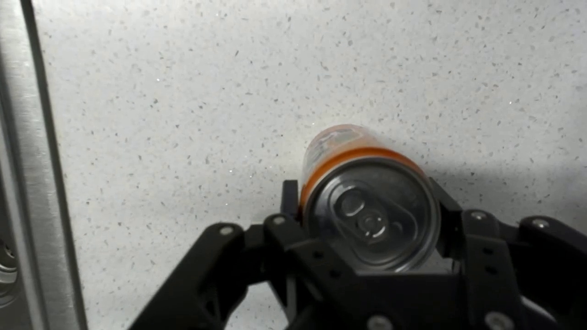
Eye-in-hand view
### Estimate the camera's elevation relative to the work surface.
0.229 m

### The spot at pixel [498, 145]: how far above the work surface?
0.000 m

